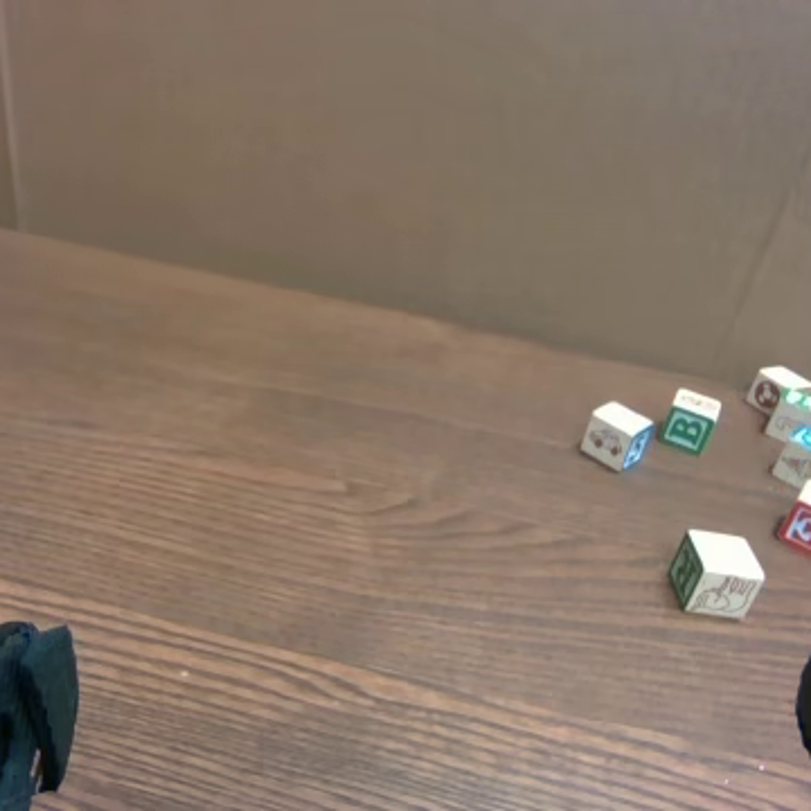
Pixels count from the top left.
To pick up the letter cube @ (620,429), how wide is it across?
38 millimeters.
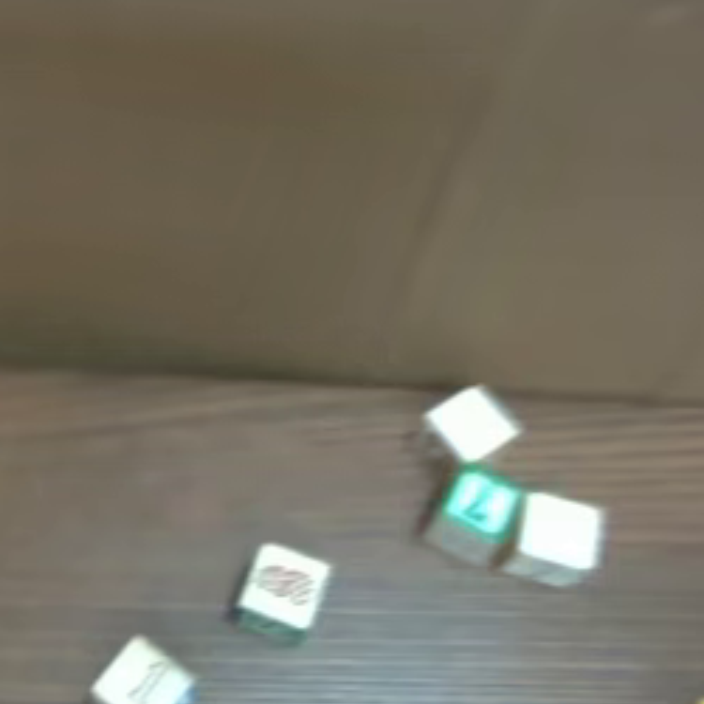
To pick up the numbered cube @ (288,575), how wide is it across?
30 millimeters.
